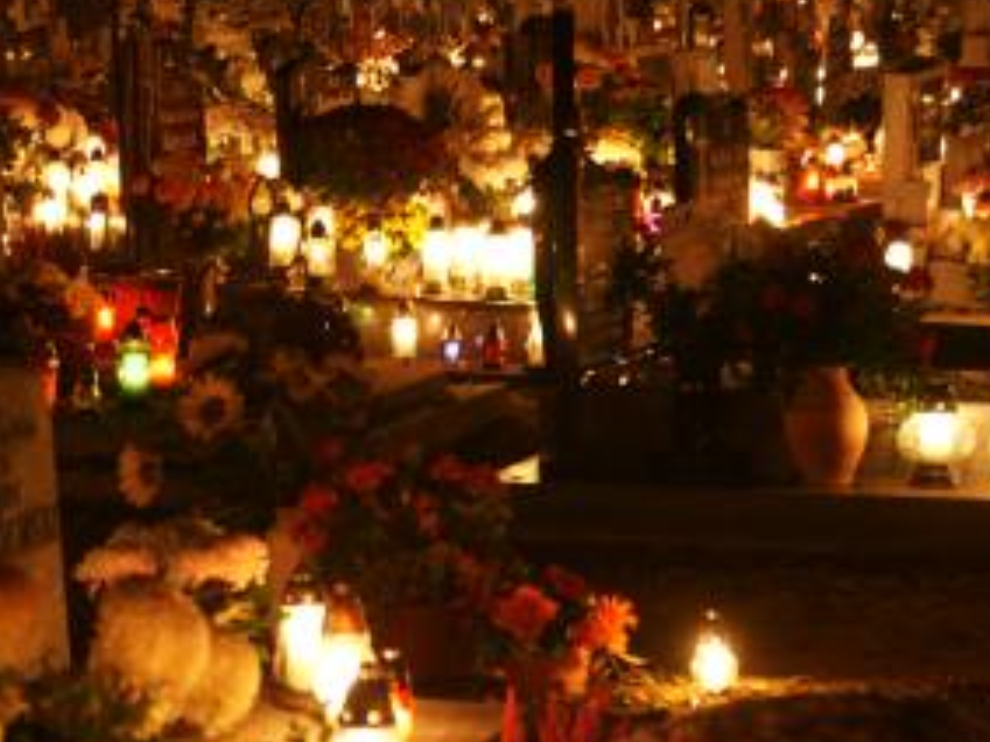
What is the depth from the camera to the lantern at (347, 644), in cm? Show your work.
Edges: (345, 586), (326, 715)
Actual span across the line of sight ~ 23.0 cm
Span in pixels = sqrt((345 - 326)**2 + (715 - 586)**2) = 130 px
Focal length ~ 3020 px
Distance from the camera = focal length * actual span / span in pixels = 3020 * 23.0 / 130 = 534.3 cm
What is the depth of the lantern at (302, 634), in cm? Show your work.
Edges: (303, 576), (294, 692)
Actual span across the line of sight ~ 19.9 cm
Span in pixels = sqrt((303 - 294)**2 + (692 - 576)**2) = 116 px
Distance from the camera = focal length * actual span / span in pixels = 3020 * 19.9 / 116 = 518.1 cm
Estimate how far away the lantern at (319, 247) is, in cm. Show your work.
Edges: (318, 214), (318, 279)
Actual span across the line of sight ~ 26.0 cm
Span in pixels = 279 - 214 = 65 px
Distance from the camera = focal length * actual span / span in pixels = 3020 * 26.0 / 65 = 1208.0 cm
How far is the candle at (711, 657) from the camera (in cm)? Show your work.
Edges: (715, 610), (714, 694)
Actual span across the line of sight ~ 18.1 cm
Span in pixels = sqrt((715 - 714)**2 + (694 - 610)**2) = 84 px
Distance from the camera = focal length * actual span / span in pixels = 3020 * 18.1 / 84 = 650.7 cm
